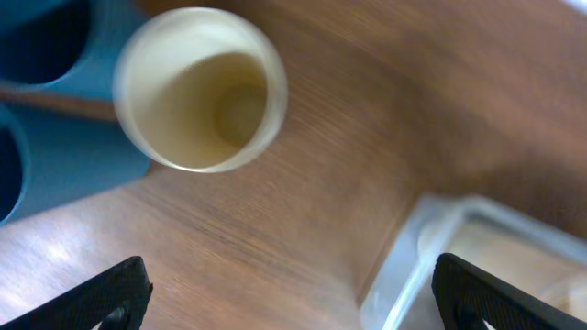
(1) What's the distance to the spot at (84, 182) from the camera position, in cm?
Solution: Approximately 23.3 cm.
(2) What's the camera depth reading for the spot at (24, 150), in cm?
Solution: Approximately 17.4 cm.
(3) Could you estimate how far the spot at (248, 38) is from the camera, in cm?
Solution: Approximately 17.5 cm.
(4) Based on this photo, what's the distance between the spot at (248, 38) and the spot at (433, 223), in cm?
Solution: Approximately 28.1 cm.
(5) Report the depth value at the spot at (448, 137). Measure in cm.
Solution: Approximately 32.9 cm.
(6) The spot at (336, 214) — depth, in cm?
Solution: Approximately 33.8 cm.
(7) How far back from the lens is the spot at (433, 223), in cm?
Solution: Approximately 33.4 cm.
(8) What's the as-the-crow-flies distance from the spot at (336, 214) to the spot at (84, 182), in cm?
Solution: Approximately 24.1 cm.
